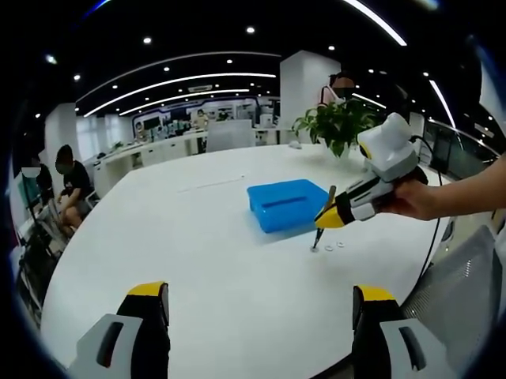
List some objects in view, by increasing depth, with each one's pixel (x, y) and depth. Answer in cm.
blue plastic box: [281, 206]; 41.4 cm
green potted plant: [337, 126]; 56.3 cm
gray mesh chair: [229, 134]; 145.9 cm

